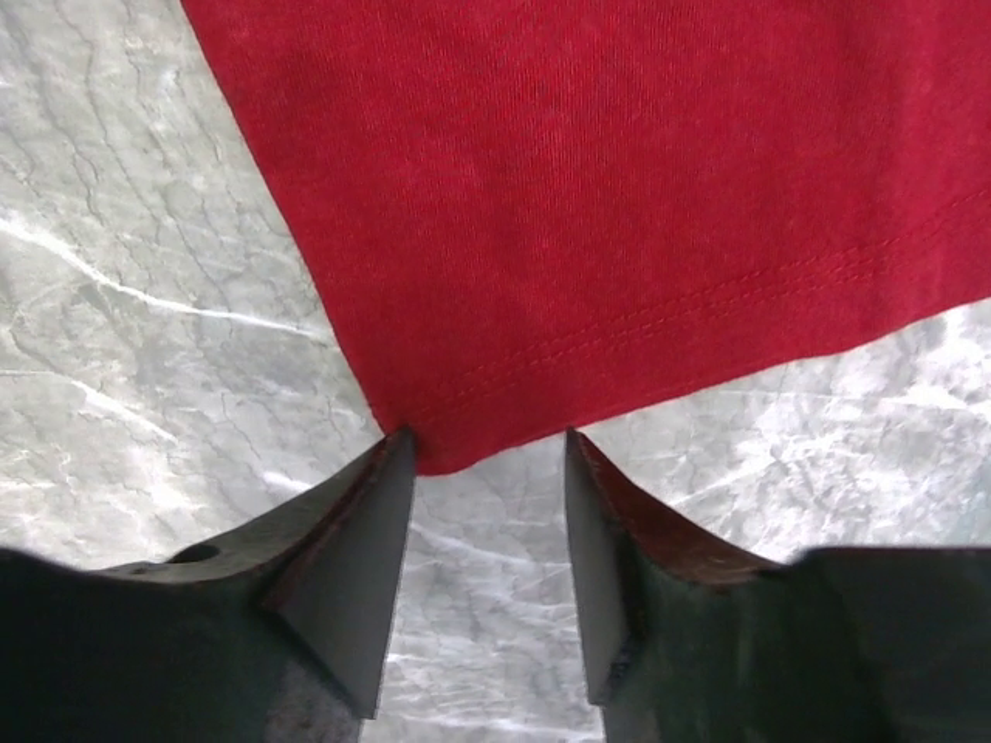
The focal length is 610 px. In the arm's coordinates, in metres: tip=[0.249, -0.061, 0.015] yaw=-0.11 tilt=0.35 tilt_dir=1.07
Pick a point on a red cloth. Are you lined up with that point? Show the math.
Red cloth: pixel (576, 209)
Spot straight below the gripper: (483, 427)
Offset right in the picture ≈ 0.022 m
Offset up in the picture ≈ 0.055 m
Picture right, in the arm's axes = (cos(yaw), sin(yaw)) = (cos(-0.11), sin(-0.11)) = (0.994, -0.110)
Picture up, in the arm's axes = (-sin(yaw), cos(yaw)) = (0.110, 0.994)
Move = offset right × picture right + offset up × picture up = 0.022 × (0.994, -0.110) + 0.055 × (0.110, 0.994) = (0.028, 0.052) m
Goal = tip + move = (0.249, -0.061) + (0.028, 0.052) = (0.277, -0.009) m
Length of the move = √(0.028² + 0.052²) = 0.059 m
Lined up (within 0.02 m)? 0.059 ≥ 0.02, so no
